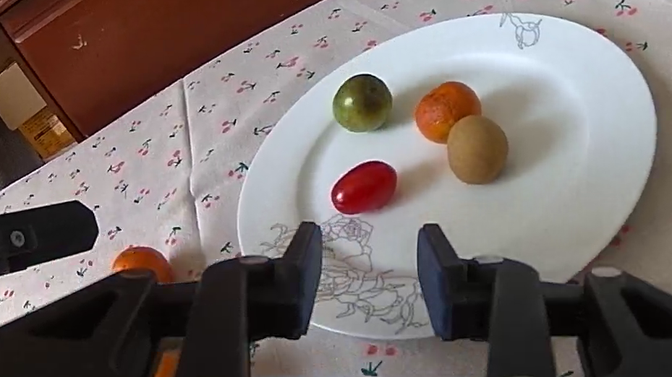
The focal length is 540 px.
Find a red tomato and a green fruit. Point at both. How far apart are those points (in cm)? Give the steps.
Red tomato: pixel (363, 187), depth ~ 23.6 cm
Green fruit: pixel (363, 101), depth ~ 27.5 cm
Gap across the image ~ 3.8 cm
Depth gap = 27.5 - 23.6 = 3.9 cm
Total distance = sqrt(gap across the image**2 + depth gap**2) = sqrt(3.8**2 + 3.9**2) = 5.4 cm
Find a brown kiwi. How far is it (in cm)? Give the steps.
Position in the image: (475, 149)
Edge pixels: (477, 115), (477, 184)
Span in the image = 184 - 115 = 69 px
Actual span ~ 2.9 cm
Depth = focal length * actual span / span in the image = 540 * 2.9 / 69 = 22.7 cm
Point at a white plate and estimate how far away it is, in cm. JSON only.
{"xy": [610, 142], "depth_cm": 20.5}
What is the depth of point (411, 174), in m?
0.251
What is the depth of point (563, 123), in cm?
23.3
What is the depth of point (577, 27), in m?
0.265
